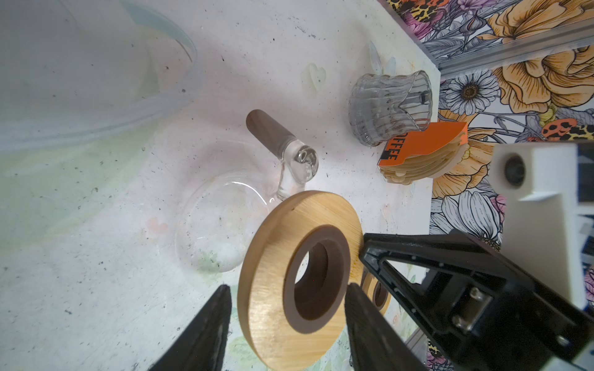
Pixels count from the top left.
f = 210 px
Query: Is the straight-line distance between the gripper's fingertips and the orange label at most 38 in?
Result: Yes
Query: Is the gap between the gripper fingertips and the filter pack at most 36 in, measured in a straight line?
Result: Yes
